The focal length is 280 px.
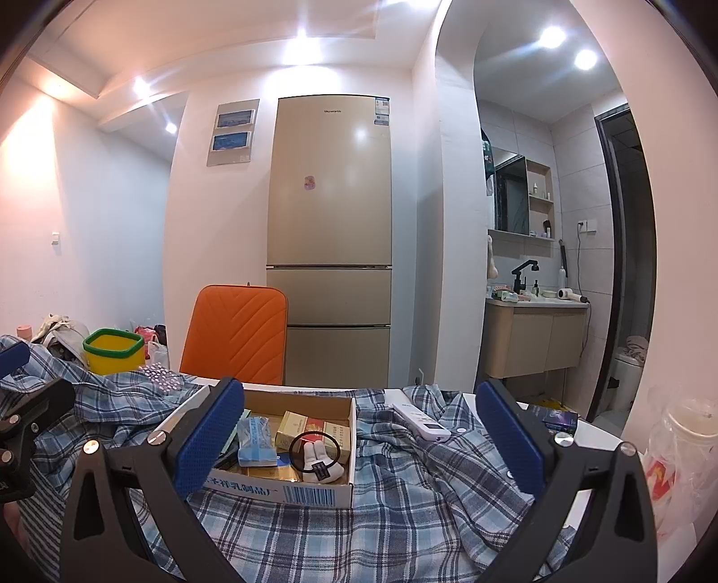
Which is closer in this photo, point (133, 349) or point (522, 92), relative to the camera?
point (133, 349)

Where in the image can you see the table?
[588, 431]

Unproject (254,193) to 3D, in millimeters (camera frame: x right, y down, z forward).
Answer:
(-646, -663, 1551)

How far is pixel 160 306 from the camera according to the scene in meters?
2.900

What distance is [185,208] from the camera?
1.526m

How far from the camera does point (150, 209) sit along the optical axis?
100.25 inches

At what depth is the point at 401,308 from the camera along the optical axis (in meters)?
1.712

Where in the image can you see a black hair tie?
(314,451)

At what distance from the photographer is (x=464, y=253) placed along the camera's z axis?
4.018ft

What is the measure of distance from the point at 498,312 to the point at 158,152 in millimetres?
3888

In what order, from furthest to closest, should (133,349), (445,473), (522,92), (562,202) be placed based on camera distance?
1. (562,202)
2. (522,92)
3. (133,349)
4. (445,473)

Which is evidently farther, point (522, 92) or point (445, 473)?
point (522, 92)

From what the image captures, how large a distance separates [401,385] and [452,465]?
5.183 feet

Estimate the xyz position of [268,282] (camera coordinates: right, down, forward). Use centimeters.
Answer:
(-37.4, -7.3, 111.0)

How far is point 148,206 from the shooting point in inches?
98.69

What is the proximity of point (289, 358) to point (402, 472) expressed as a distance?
94.3 cm

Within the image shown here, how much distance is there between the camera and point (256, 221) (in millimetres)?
1574

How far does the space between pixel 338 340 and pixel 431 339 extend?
1.658 ft

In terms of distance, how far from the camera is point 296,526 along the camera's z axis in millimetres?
188
